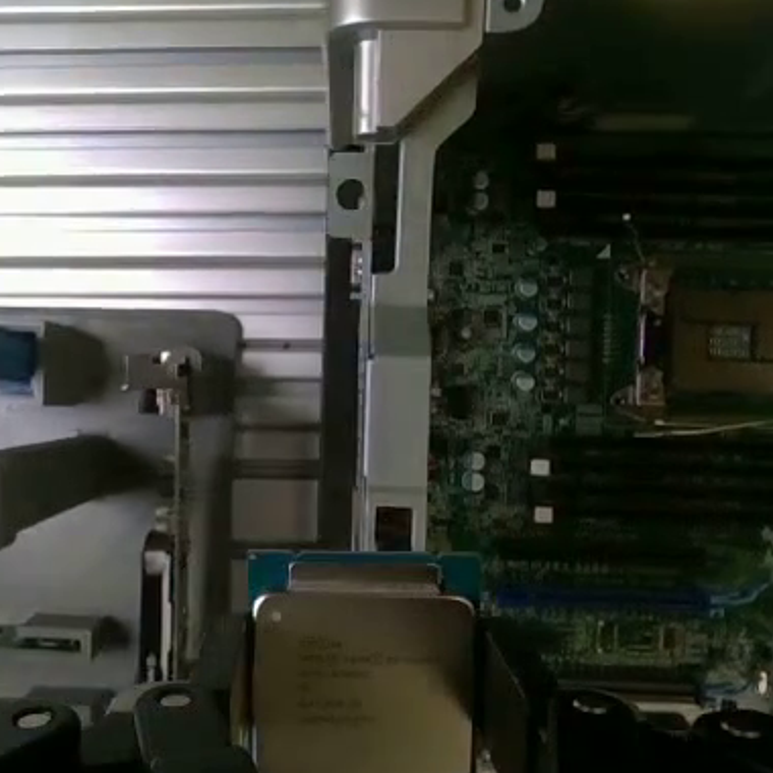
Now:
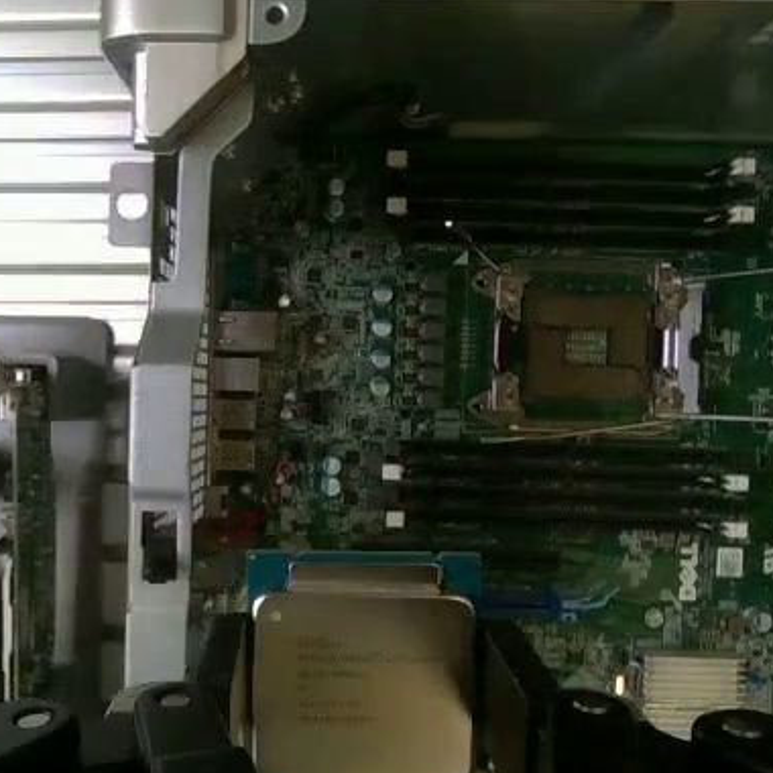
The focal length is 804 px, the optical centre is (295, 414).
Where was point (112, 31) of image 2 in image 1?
[342, 19]
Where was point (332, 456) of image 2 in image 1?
[475, 451]
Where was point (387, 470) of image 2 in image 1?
[536, 466]
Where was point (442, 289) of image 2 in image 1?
[586, 284]
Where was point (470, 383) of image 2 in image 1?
[613, 378]
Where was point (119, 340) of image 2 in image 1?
[248, 334]
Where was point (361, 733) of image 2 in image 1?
moved
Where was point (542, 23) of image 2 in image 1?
[768, 12]
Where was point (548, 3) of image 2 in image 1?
out of view
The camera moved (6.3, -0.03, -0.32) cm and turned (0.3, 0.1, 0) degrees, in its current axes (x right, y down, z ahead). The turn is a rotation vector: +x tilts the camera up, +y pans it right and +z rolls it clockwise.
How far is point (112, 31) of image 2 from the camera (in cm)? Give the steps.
Match in image 1: (342, 19)
Lens distortion: small
Corrected for the turn = (342, 19) rotated by (-0.3, -0.1, 0) degrees = (340, 24)
Parallax in x = 340 − 112 = 228 px
Pixels from centre = 340 − 295 = 45 px
Depth = (focal length × move right − pixels from centre × move ahead) / parallax = (804 × 6.3 − 45 × (-0.32)) / 228 = (5065.2 − (-14.4)) / 228 = 5079.6 / 228 = 22.3 cm
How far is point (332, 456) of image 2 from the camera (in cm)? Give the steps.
Match in image 1: (475, 451)
Lens distortion: small
Corrected for the turn = (475, 451) rotated by (-0.3, -0.1, 0) degrees = (474, 455)
Parallax in x = 474 − 332 = 142 px
Pixels from centre = 474 − 295 = 179 px
Depth = (focal length × move right − pixels from centre × move ahead) / parallax = (804 × 6.3 − 179 × (-0.32)) / 142 = (5065.2 − (-57.28)) / 142 = 5122.48 / 142 = 36.1 cm
